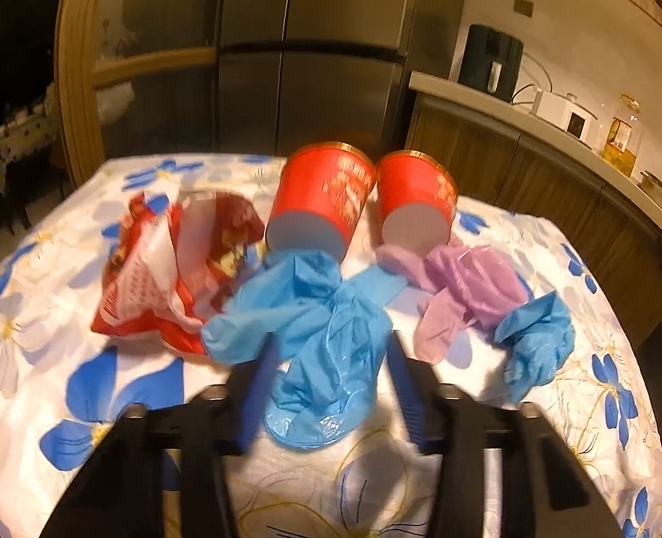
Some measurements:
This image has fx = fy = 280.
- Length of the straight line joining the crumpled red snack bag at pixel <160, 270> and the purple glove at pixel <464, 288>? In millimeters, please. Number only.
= 166
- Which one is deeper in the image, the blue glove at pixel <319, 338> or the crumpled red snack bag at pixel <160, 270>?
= blue glove
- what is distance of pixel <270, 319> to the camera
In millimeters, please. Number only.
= 121
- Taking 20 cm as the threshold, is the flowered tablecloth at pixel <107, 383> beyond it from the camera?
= No
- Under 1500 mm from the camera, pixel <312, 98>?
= Yes
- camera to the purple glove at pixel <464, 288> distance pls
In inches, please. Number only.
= 6
